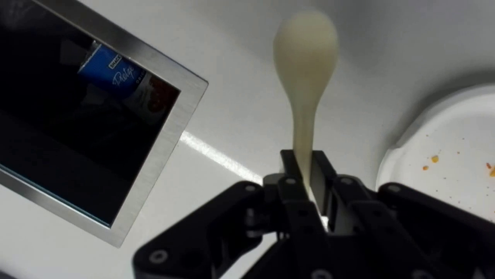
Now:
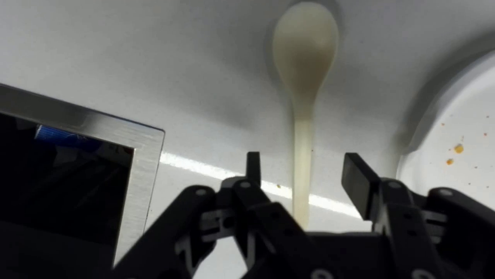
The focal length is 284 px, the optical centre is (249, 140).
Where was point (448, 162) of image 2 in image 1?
[423, 167]
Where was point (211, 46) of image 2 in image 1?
[263, 24]
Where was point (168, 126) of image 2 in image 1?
[211, 80]
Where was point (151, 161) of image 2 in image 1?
[189, 104]
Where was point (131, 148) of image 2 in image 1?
[178, 90]
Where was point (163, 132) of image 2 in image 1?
[207, 84]
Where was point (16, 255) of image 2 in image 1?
[47, 159]
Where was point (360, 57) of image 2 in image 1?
[375, 64]
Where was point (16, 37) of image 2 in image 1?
out of view
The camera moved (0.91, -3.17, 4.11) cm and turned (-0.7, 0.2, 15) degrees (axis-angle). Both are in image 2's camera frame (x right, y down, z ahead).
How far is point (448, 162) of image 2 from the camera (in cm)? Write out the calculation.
Same point in image 1: (423, 167)
Lens distortion: small
Without the rotation = (423, 167) rotated by (0.7, -0.2, -15) degrees = (422, 118)
Parallax in y = 118 − 162 = -44 px
Pixels from centre = 118 − 140 = -22 px
Depth = (focal length × move down − pixels from centre × move ahead) ÷ parallax = (284 × (-3.17) − (-22) × 4.11) ÷ (-44) = (-900.28 − (-90.42)) ÷ (-44) = -809.86 ÷ (-44) = 18.4 cm
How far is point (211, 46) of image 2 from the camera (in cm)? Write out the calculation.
Same point in image 1: (263, 24)
Lens distortion: small
Without the rotation = (263, 24) rotated by (0.7, -0.2, -15) degrees = (231, 20)
Parallax in y = 20 − 46 = -26 px
Pixels from centre = 20 − 140 = -120 px
Depth = (focal length × move down − pixels from centre × move ahead) ÷ parallax = (284 × (-3.17) − (-120) × 4.11) ÷ (-26) = (-900.28 − (-493.2)) ÷ (-26) = -407.08 ÷ (-26) = 15.7 cm
